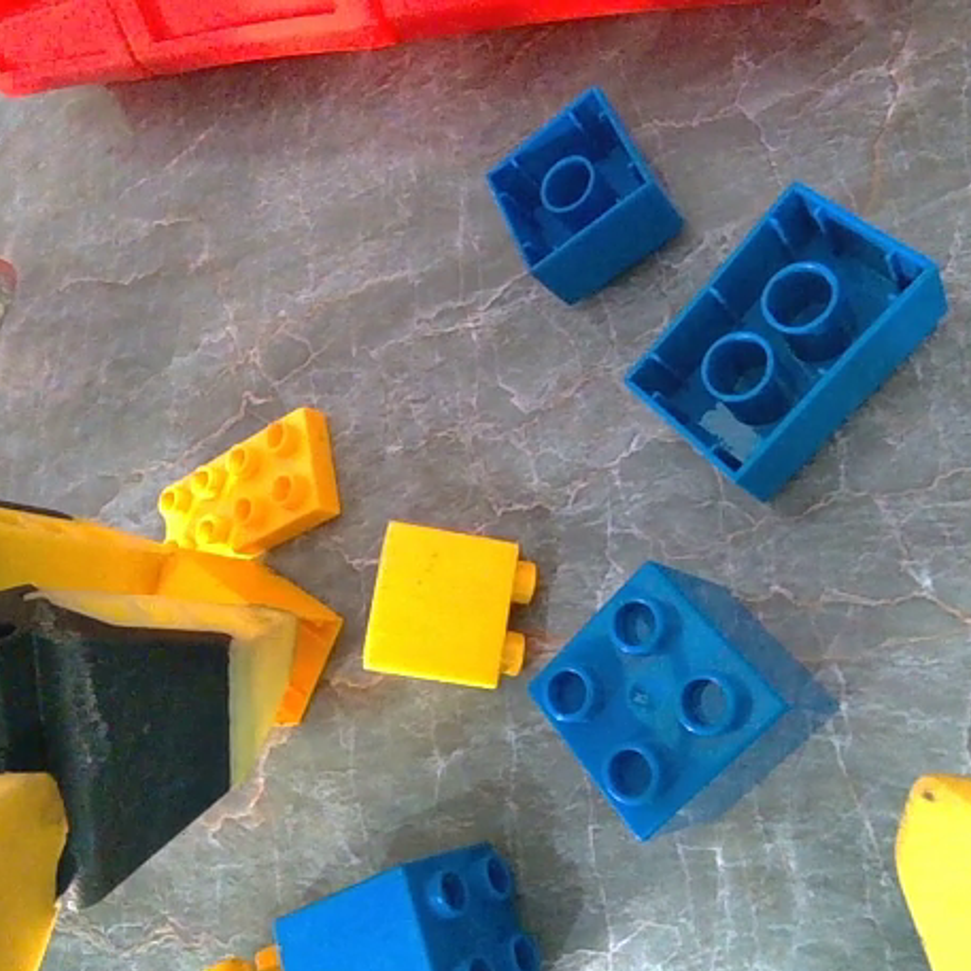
Placing a thin print of this photo face up on a lightbox and looking down, which side would the studded blue brick at <672, 695> appear on: right or left?
(A) left
(B) right
-> (B)
As a shutter curtain closes across the frame starting from the left, which is hidden last, the small blue brick at <421, 940> or the studded blue brick at <672, 695>?
(A) the small blue brick
(B) the studded blue brick
-> (B)
To drag a selection box from the center of the small blue brick at <421, 940> to the center of the studded blue brick at <672, 695> in top-origin pixel coordinates, would the y displacement be positive or negative?
(A) negative
(B) positive
-> (A)
